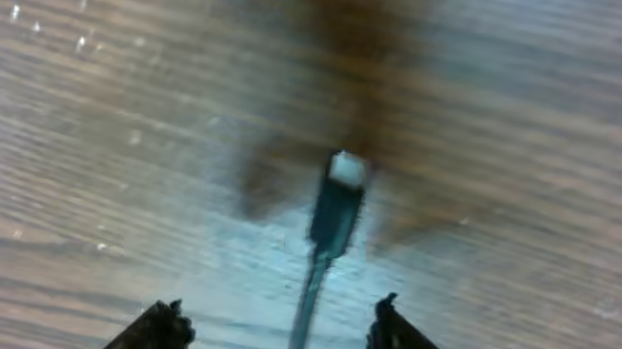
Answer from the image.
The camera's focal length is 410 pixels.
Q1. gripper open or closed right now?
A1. Open, jaws are apart

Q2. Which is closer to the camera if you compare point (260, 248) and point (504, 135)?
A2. Point (504, 135)

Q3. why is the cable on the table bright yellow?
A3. It isn't yellow, the cable looks dark, close to black or dark teal.

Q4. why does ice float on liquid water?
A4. Ice is less dense than liquid water because its molecules spread into an open crystal structure when it freezes.

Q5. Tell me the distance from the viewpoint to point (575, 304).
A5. 115 millimetres

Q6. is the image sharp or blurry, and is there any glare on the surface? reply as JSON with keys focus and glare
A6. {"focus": "blurry", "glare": true}

